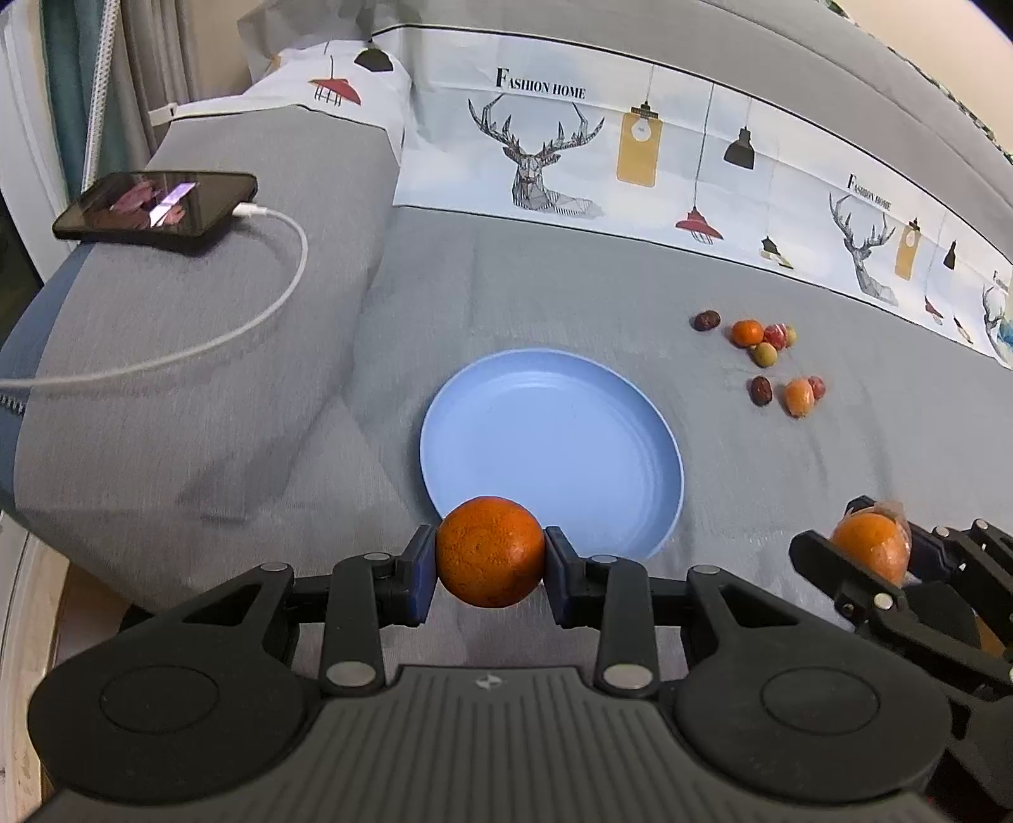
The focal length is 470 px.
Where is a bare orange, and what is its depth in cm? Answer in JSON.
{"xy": [491, 551], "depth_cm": 12.9}
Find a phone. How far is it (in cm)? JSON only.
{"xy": [159, 213], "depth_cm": 22.1}
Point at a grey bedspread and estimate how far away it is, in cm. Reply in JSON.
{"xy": [539, 285], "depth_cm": 48.2}
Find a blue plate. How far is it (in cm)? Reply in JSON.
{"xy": [551, 437], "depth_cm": 36.9}
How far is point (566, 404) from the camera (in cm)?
38.8
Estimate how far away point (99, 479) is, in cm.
15.4
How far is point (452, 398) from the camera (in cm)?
35.9
